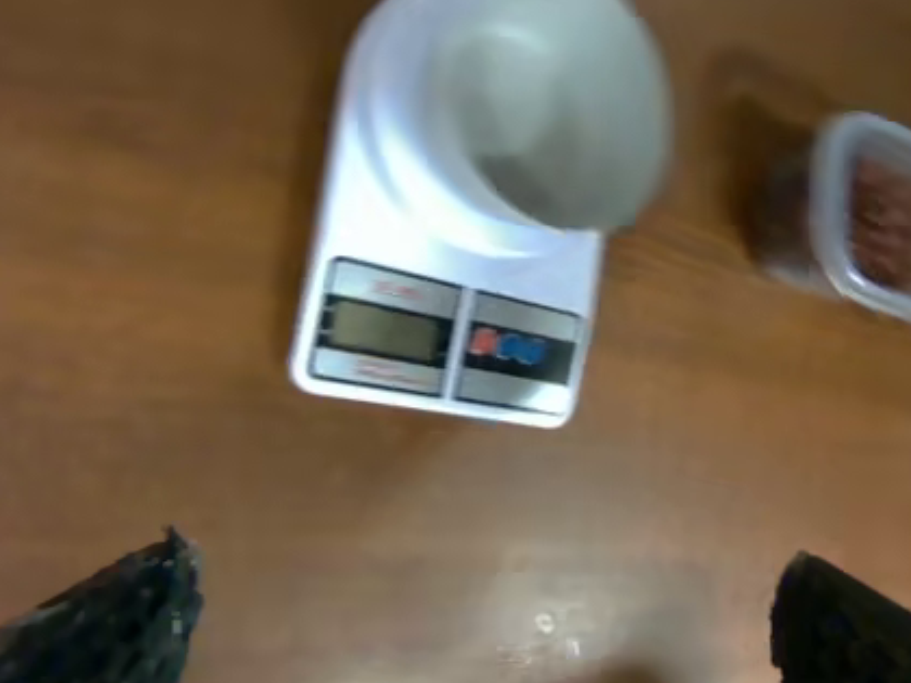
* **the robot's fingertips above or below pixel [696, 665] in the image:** above
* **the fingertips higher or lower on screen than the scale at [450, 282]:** lower
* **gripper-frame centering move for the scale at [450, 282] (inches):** left by 0.9, down by 2.0
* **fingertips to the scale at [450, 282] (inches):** 9.6
